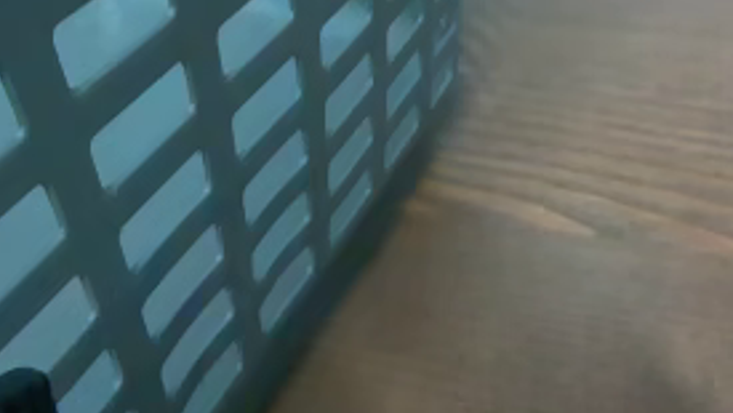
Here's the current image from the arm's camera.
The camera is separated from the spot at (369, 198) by 28 centimeters.
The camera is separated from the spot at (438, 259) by 32 centimeters.
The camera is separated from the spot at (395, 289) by 31 centimeters.
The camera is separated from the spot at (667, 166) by 34 centimeters.
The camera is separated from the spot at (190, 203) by 20 centimeters.
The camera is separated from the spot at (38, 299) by 15 centimeters.
